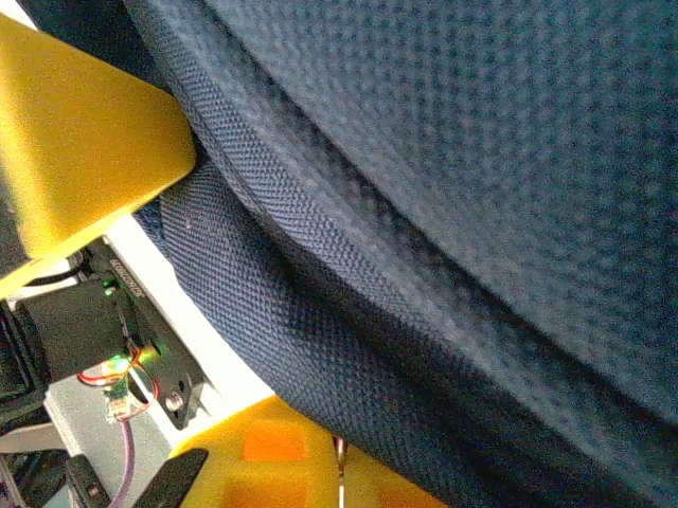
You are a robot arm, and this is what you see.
Guess how far point (343,126) is from the lens.
A. 0.118m
B. 0.056m
=> B
Point (390,149) from point (216,148), distance?
A. 0.018m
B. 0.037m
C. 0.008m
=> B
How long would a straight line from point (343,126) to point (122,419) be?
A. 0.101m
B. 0.641m
C. 0.346m
D. 0.187m
=> C
Of point (216,148) and point (390,149), which one is farther from the camera?
A. point (390,149)
B. point (216,148)
=> B
distance camera point (122,419)
A. 0.177m
B. 0.320m
C. 0.098m
=> B
How far is point (300,379) from where the picture was taken?
A. 0.066m
B. 0.128m
=> A
How far is point (257,25) to point (392,240)?
A. 0.035m
B. 0.018m
=> A
